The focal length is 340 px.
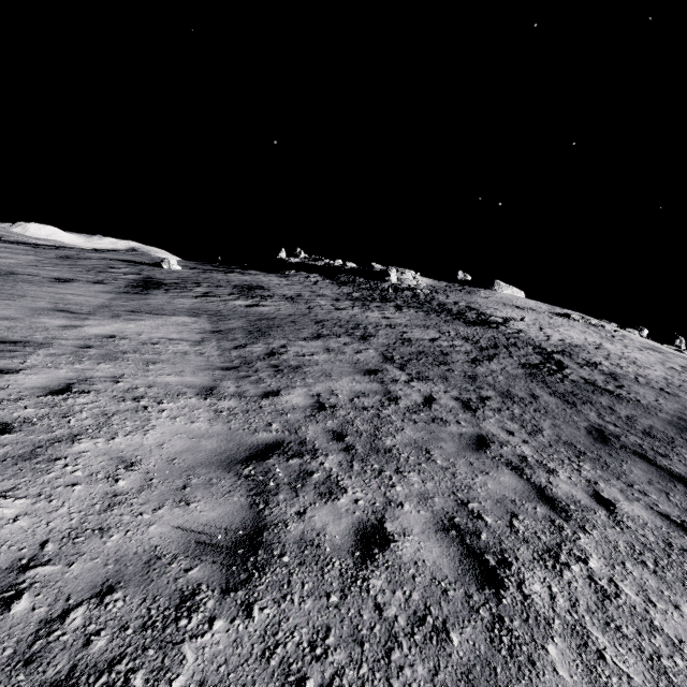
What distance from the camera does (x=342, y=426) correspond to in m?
6.00

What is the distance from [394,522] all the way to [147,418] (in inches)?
141

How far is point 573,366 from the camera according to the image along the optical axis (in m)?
15.5

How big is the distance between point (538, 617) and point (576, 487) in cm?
344

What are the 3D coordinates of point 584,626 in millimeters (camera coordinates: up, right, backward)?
(-2289, 1950, -2779)

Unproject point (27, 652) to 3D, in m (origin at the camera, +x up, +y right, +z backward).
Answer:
(-1.69, -1.73, -1.88)

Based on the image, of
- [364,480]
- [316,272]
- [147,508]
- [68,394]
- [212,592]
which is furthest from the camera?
[316,272]

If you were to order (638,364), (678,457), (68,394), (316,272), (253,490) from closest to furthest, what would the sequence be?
(253,490)
(68,394)
(678,457)
(638,364)
(316,272)

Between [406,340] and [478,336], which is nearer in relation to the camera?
[406,340]

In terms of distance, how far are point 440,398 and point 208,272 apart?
3171cm

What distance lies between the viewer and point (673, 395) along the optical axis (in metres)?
13.1

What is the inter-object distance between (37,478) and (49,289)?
44.3ft

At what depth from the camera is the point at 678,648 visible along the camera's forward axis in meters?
2.80

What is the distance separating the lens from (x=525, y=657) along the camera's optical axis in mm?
2402

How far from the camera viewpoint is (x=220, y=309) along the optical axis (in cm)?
1622

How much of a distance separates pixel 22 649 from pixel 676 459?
10871 millimetres

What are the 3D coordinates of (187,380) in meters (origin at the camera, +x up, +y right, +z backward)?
(-0.73, -3.06, -6.74)

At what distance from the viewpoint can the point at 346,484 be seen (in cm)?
418

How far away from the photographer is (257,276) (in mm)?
37938

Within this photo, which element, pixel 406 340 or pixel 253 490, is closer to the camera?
pixel 253 490

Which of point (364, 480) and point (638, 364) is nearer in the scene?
point (364, 480)

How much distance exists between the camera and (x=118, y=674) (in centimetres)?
186

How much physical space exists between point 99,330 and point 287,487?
7792mm
